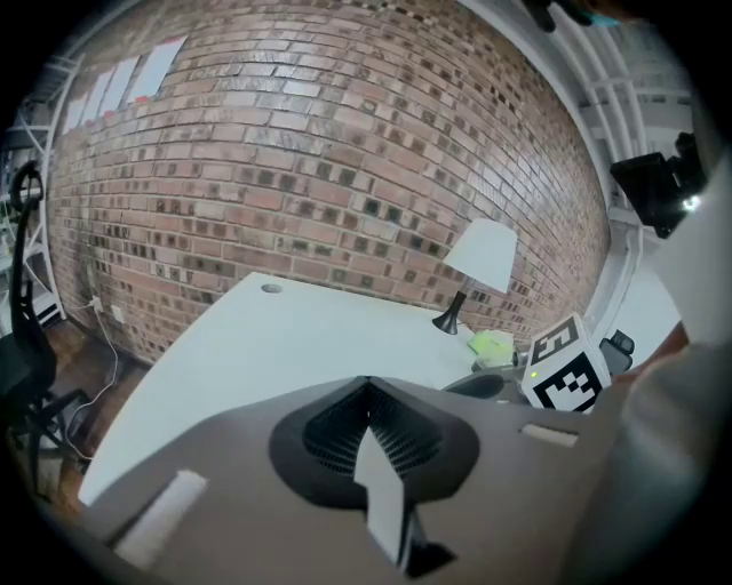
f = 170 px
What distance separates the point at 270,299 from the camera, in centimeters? 38.5 cm
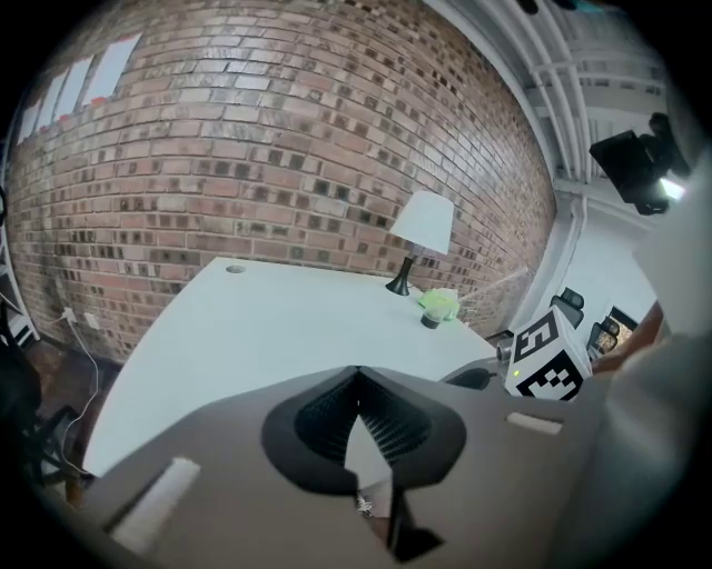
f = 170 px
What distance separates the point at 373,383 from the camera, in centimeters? 8.5 cm
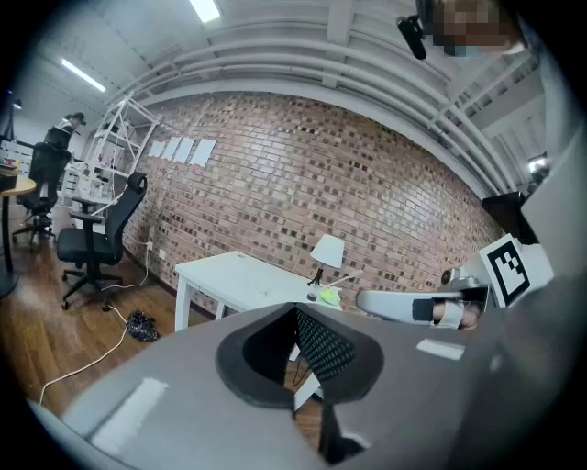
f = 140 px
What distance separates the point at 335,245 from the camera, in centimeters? 81.5 cm
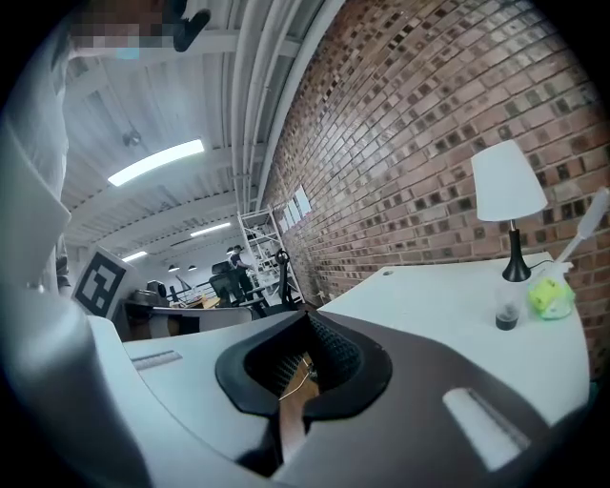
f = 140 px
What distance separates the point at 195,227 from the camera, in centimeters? 361.0 cm
